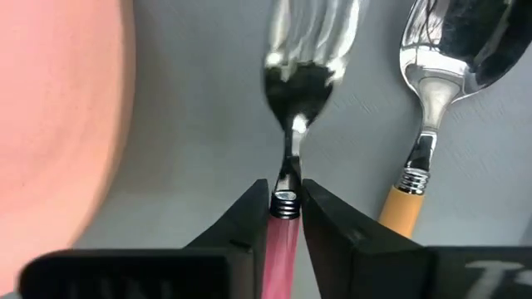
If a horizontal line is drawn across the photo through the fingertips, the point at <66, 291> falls below it.
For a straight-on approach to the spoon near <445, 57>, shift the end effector 0.059 meters right and 0.052 meters up.
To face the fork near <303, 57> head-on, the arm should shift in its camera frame up.
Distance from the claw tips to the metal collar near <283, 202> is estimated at 0.009 meters.
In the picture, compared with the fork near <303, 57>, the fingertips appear lower.
